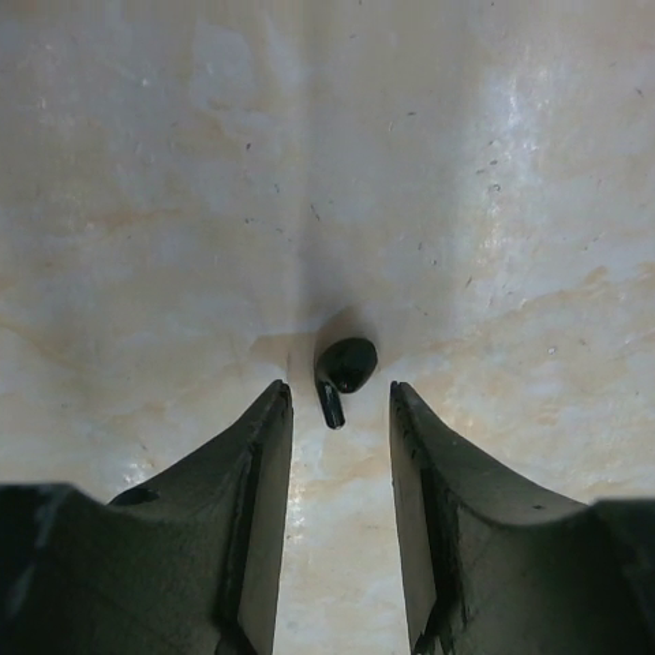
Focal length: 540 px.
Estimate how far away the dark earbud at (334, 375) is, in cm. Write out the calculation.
Physical size ≈ 1.3 cm
Edge pixels: (316, 365), (357, 388)
Size in pixels = √((357 - 316)² + (388 - 365)²) = 47 px
Depth = focal length × physical size / size in pixels = 540 × 1.3 / 47 = 14.9 cm
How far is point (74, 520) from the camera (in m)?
0.03
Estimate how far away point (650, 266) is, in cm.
14.8
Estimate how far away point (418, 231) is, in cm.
13.6
